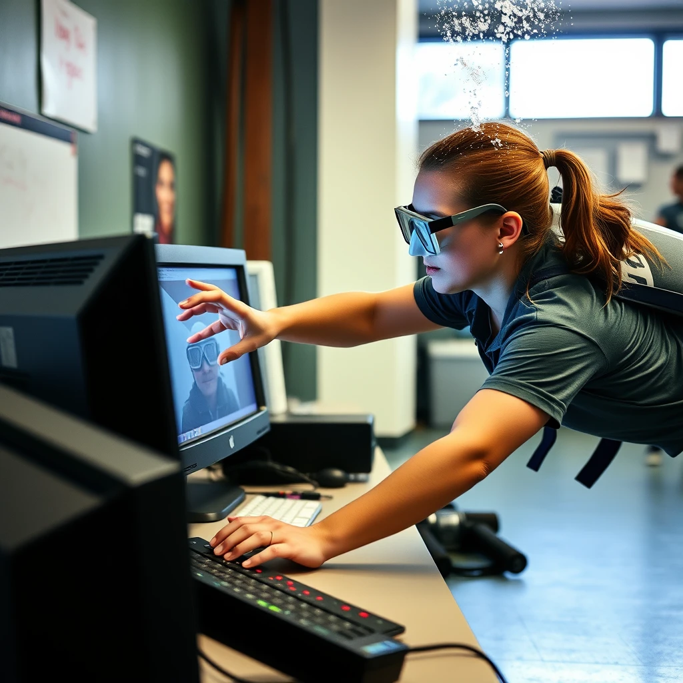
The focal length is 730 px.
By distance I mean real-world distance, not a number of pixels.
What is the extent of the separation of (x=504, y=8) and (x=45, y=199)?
4.99 ft

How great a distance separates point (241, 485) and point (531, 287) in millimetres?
707

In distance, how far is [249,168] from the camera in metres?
4.20

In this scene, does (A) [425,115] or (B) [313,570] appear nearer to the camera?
(B) [313,570]

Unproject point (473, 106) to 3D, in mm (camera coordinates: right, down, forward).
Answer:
(216, -383, 1181)

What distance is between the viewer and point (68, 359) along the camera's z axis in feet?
2.06

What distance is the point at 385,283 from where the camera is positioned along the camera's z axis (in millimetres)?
4340

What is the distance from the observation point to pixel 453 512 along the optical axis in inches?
107

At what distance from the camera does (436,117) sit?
18.7 ft

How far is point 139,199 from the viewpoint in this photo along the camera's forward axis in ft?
9.90

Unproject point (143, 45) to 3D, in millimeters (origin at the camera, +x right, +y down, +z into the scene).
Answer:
(-844, -1258, 3084)

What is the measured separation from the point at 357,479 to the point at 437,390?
3.88m

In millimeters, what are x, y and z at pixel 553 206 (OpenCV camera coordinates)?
(369, -234, 1259)

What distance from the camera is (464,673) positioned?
2.31 ft

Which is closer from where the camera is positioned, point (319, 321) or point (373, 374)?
point (319, 321)

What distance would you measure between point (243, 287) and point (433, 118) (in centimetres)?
467

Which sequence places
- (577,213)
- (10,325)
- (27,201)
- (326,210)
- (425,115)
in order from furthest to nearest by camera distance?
(425,115) → (326,210) → (27,201) → (577,213) → (10,325)

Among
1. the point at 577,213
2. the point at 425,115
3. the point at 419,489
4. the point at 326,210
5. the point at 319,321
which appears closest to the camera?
the point at 419,489

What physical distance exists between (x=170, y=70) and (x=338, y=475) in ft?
8.90

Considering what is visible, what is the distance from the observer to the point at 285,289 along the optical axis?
443cm

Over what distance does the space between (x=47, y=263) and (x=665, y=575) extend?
2444 millimetres

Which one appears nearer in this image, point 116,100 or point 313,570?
point 313,570

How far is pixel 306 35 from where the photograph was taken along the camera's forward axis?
4.41m
